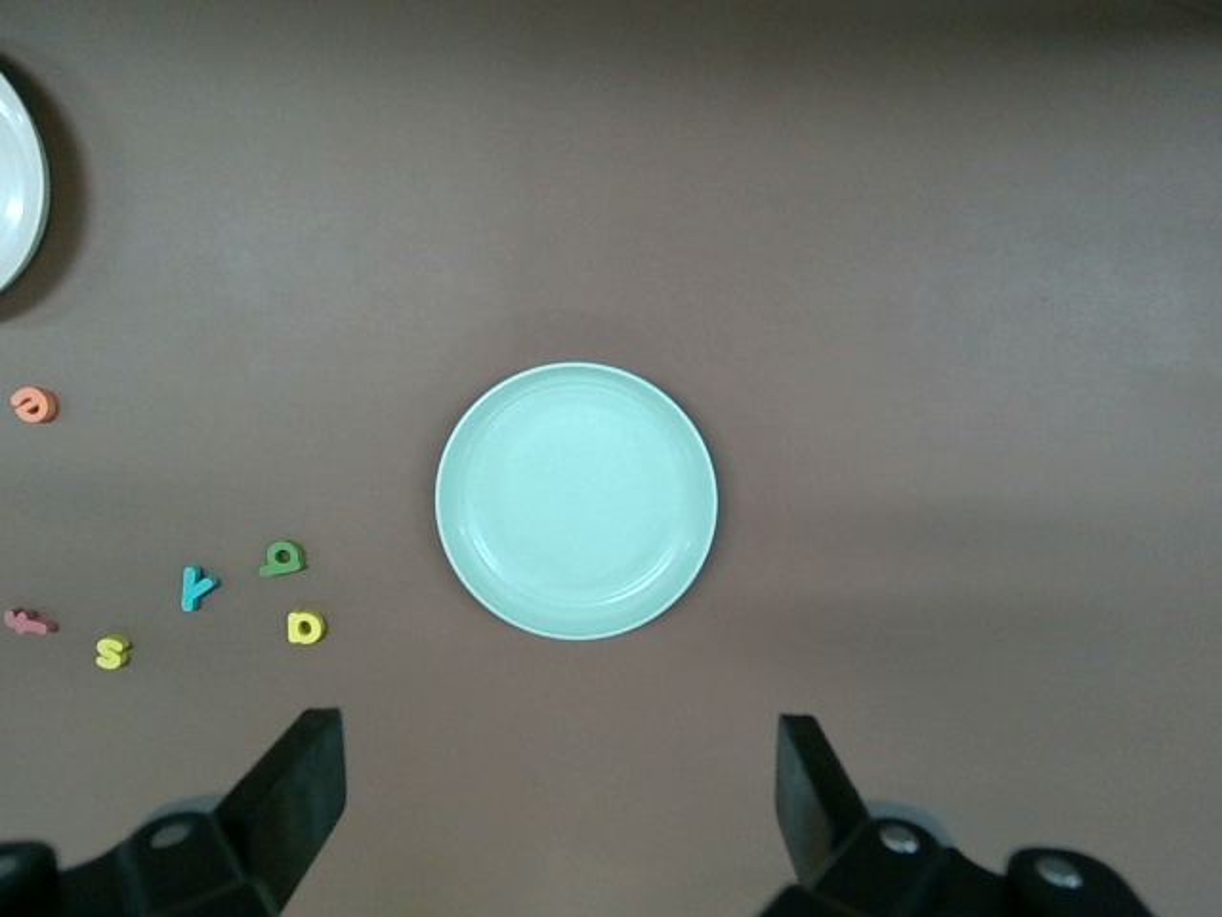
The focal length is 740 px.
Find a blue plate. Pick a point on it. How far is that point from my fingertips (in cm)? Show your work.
Where the fingertips would meet: at (567, 730), depth ≈ 16.4 cm
Blue plate: at (575, 476), depth ≈ 53.7 cm
Forward = object depth − fingertip depth = 53.7 − 16.4 = 37.3 cm
Right of the fingertips ≈ -1.8 cm
Down from the fingertips ≈ -4.9 cm
Total distance = √(forward² + right² + down²) = √(37.3² + (-1.8)² + (-4.9)²) = 37.7 cm
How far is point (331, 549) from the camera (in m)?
0.554
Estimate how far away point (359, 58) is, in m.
0.505
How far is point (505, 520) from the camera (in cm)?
54.1
